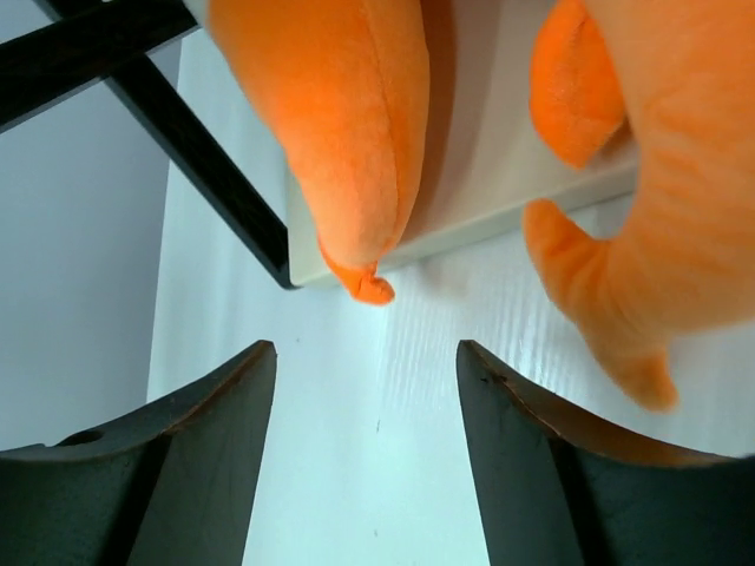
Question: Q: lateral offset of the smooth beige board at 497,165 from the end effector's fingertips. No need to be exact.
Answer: The sideways correction needed to align the end effector with the smooth beige board at 497,165 is 5 cm to the right.

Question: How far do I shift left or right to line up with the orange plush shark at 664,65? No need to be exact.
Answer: The side-to-side move that centers the gripper on the orange plush shark at 664,65 is 6 cm to the right.

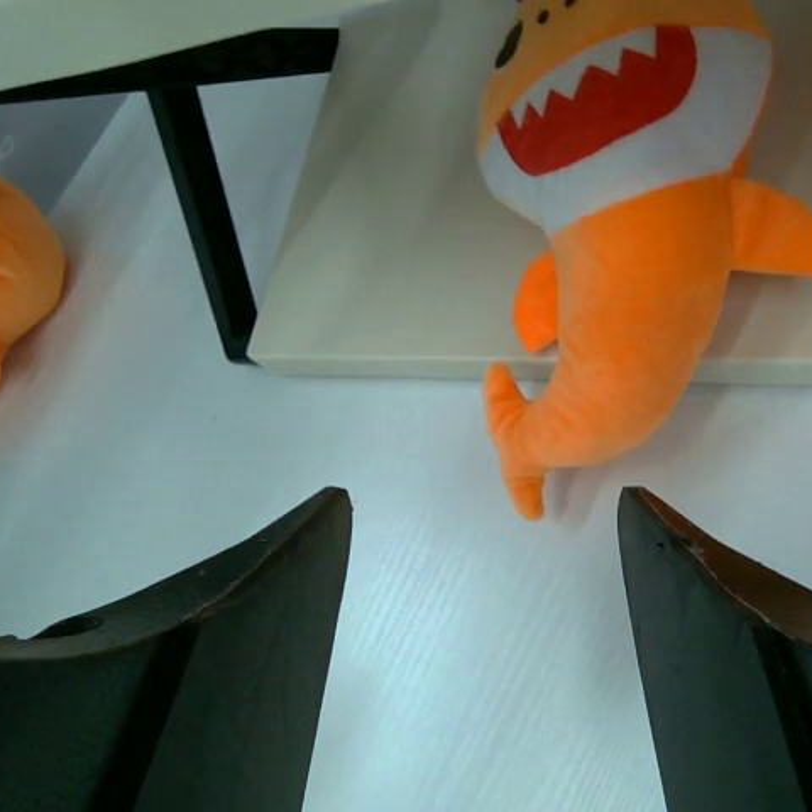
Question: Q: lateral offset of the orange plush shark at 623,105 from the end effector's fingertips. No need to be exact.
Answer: The sideways correction needed to align the end effector with the orange plush shark at 623,105 is 5 cm to the right.

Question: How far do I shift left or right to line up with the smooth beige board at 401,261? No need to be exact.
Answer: The side-to-side move that centers the gripper on the smooth beige board at 401,261 is 5 cm to the left.

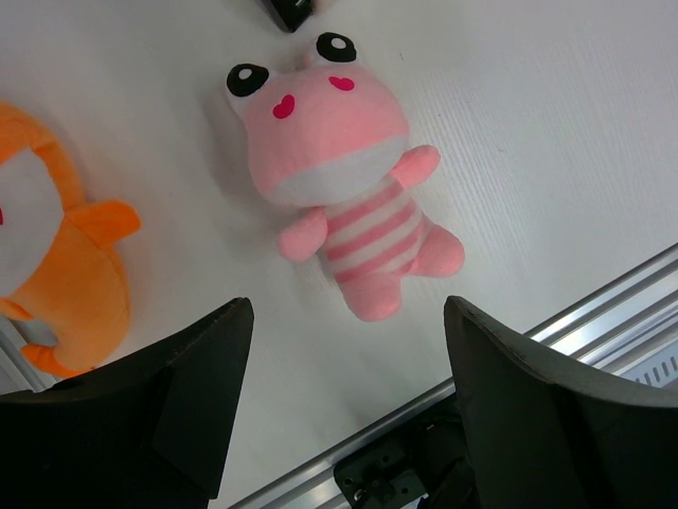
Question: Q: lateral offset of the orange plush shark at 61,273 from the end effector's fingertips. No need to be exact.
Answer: The sideways correction needed to align the end effector with the orange plush shark at 61,273 is 18 cm to the left.

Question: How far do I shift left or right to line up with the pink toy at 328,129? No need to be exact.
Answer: The side-to-side move that centers the gripper on the pink toy at 328,129 is 1 cm to the left.

